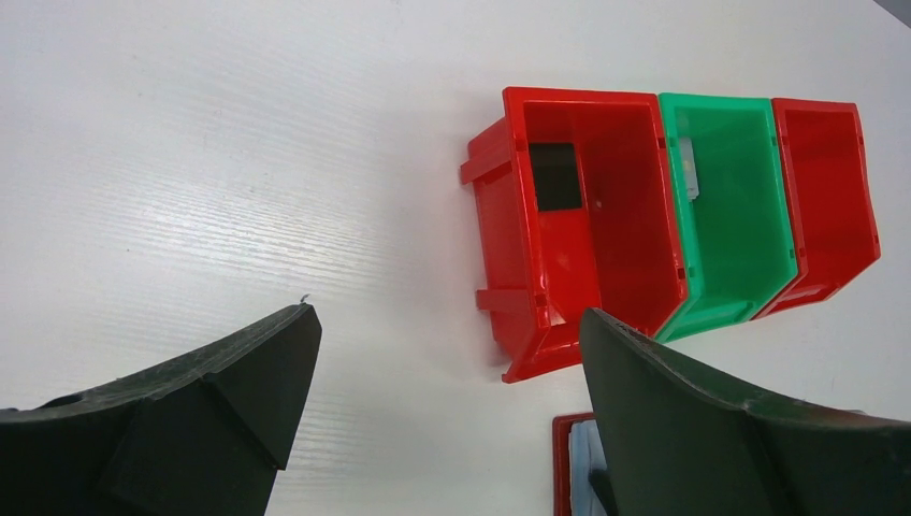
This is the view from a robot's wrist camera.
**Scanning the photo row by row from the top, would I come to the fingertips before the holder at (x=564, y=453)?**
yes

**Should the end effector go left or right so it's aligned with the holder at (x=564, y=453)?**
right

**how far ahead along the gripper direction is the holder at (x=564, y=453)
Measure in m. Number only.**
0.029

